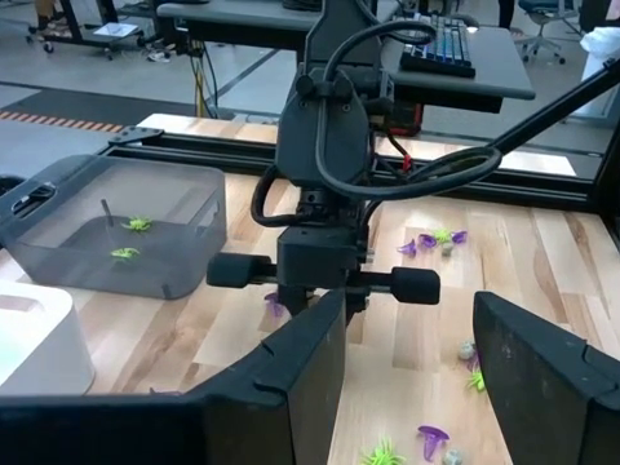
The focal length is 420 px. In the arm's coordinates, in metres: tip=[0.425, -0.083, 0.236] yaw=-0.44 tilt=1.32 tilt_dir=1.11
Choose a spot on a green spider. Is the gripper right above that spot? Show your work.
Green spider: pixel (470, 380)
Spot straight below the gripper: below the picture
Error right in the picture ≈ 0.095 m
Error up in the picture ≈ 0.152 m
Picture right, in the arm's axes = (cos(yaw), sin(yaw)) = (cos(-0.44), sin(-0.44)) = (0.905, -0.426)
Picture up, in the arm's axes = (-sin(yaw), cos(yaw)) = (0.426, 0.905)
Move = error right × picture right + error up × picture up = 0.095 × (0.905, -0.426) + 0.152 × (0.426, 0.905) = (0.151, 0.097) m
Goal = tip + move = (0.425, -0.083) + (0.151, 0.097) = (0.576, 0.014) m
Distance to move = √(0.151² + 0.097²) = 0.179 m
Lined up (within 0.02 m)? 0.179 ≥ 0.02, so no
